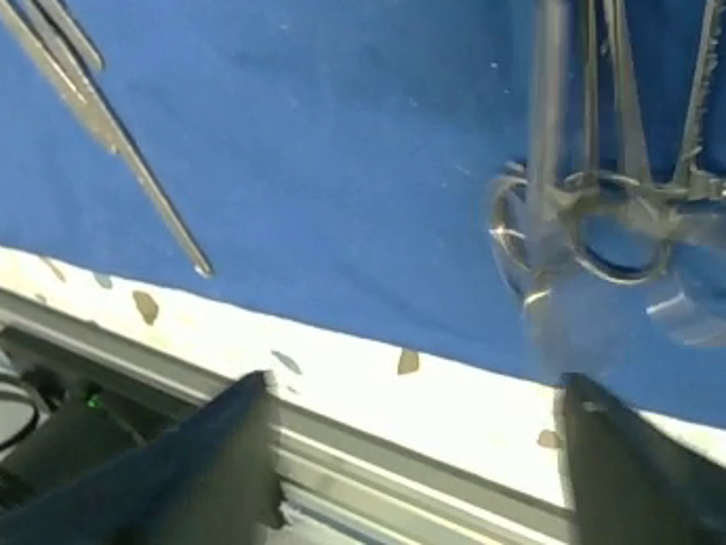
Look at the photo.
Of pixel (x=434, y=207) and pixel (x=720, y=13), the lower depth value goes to pixel (x=720, y=13).
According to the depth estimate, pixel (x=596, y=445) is 0.113 metres from the camera.
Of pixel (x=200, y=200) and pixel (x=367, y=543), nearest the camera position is pixel (x=200, y=200).
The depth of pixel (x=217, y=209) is 0.266 metres.
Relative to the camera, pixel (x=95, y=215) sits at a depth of 0.321 metres.
